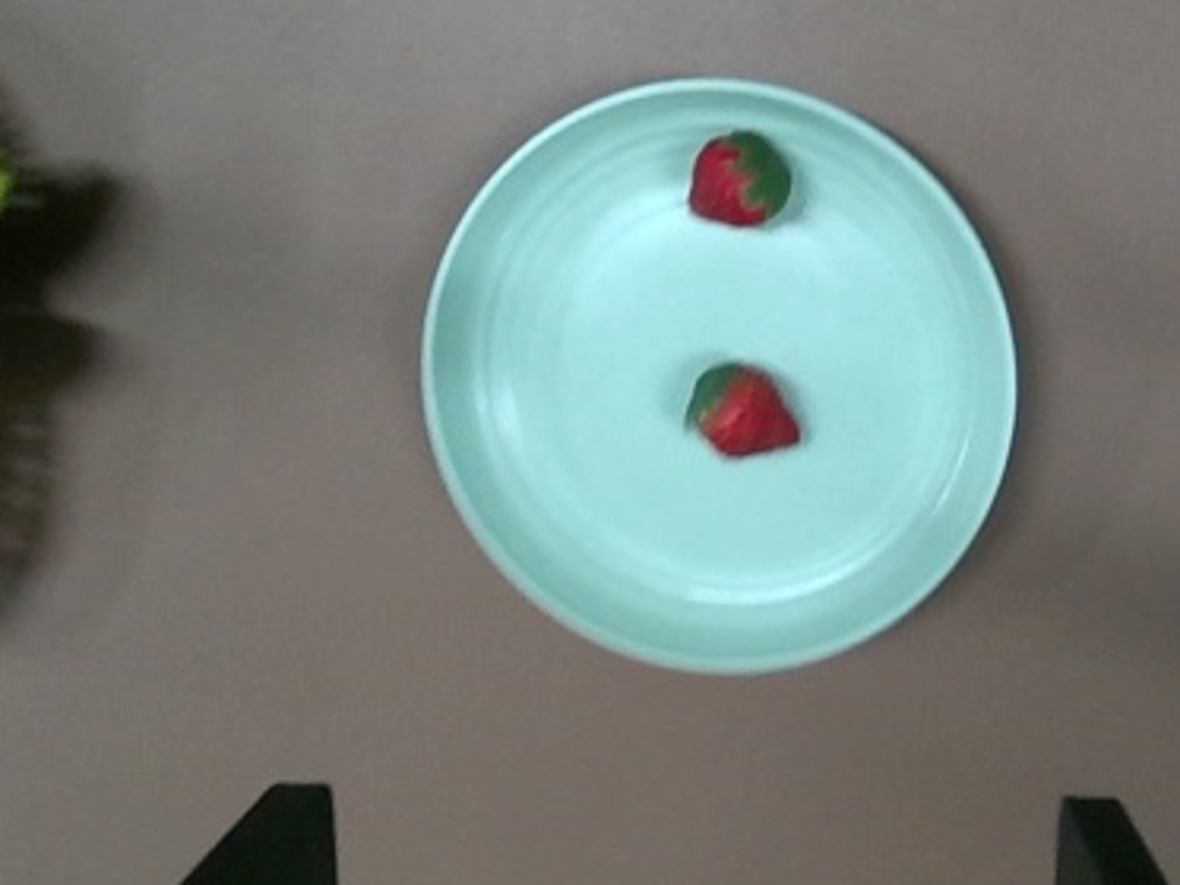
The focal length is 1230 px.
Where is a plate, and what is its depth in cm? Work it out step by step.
Pixel: (586, 295)
Endpoints: (719, 80), (719, 671)
Size in the image = 671 - 80 = 591 px
Real size ≈ 20.0 cm
Depth = focal length · real size / size in the image = 1230 · 20.0 / 591 = 41.6 cm
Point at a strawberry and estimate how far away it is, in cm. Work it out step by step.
Pixel: (741, 184)
Endpoints: (694, 178), (789, 178)
Size in the image = 789 - 694 = 95 px
Real size ≈ 3.0 cm
Depth = focal length · real size / size in the image = 1230 · 3.0 / 95 = 38.8 cm
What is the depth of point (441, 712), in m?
0.48
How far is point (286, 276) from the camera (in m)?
0.44
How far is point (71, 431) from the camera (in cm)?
47.1
